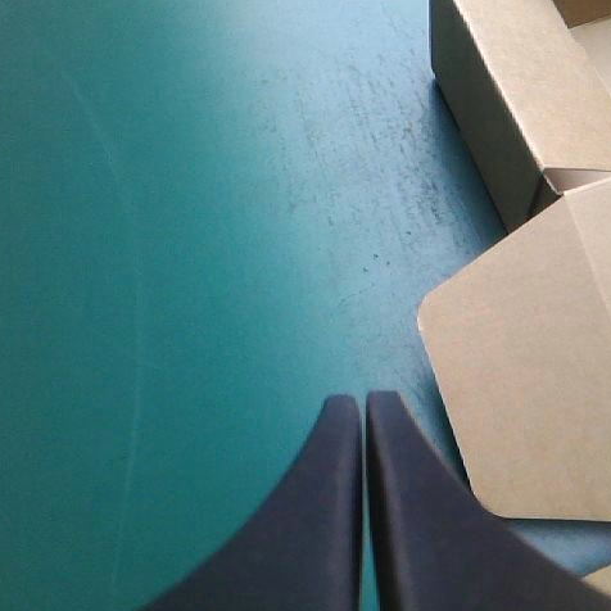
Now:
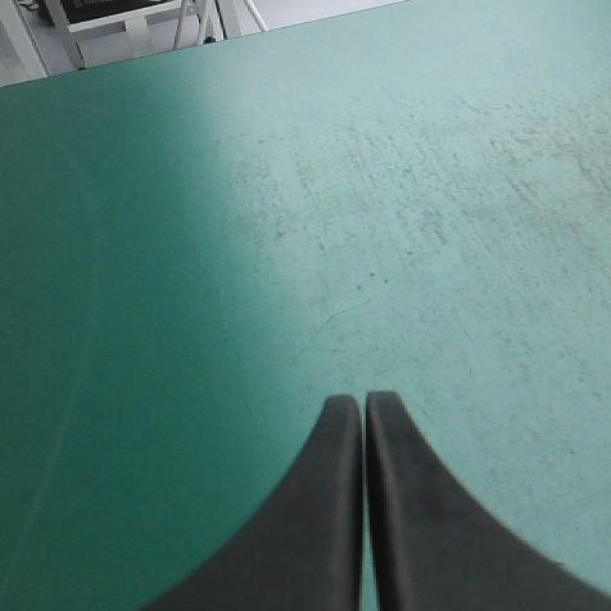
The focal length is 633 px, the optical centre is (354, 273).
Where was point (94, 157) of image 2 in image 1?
[102, 95]
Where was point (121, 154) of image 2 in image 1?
[128, 93]
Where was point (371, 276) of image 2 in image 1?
[375, 258]
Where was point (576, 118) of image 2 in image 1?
hidden
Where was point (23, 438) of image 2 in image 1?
[107, 410]
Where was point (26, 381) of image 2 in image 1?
[96, 357]
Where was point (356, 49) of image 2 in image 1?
out of view
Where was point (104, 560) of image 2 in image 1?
[189, 512]
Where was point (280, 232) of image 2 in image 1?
[292, 204]
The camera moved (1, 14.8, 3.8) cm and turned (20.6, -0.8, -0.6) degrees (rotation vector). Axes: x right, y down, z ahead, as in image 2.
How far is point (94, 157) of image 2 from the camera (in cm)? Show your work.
Match in image 1: (102, 95)
Lens distortion: small
With the camera's turn undone = (102, 95) rotated by (-20.6, 0.8, 0.6) degrees = (121, 325)
Disparity in y = 325 - 157 = 168 px
Pixels from centre = 325 - 273 = 52 px
Depth = (focal length * move down - pixels from centre * move ahead) / disparity = (633 * 14.8 - 52 * 3.8) / 168 = (9368.4 - 197.6) / 168 = 9170.8 / 168 = 54.6 cm
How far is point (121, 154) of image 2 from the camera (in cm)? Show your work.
Match in image 1: (128, 93)
Lens distortion: small
With the camera's turn undone = (128, 93) rotated by (-20.6, 0.8, 0.6) degrees = (146, 323)
Disparity in y = 323 - 154 = 169 px
Pixels from centre = 323 - 273 = 50 px
Depth = (focal length * move down - pixels from centre * move ahead) / disparity = (633 * 14.8 - 50 * 3.8) / 169 = (9368.4 - 190) / 169 = 9178.4 / 169 = 54.3 cm
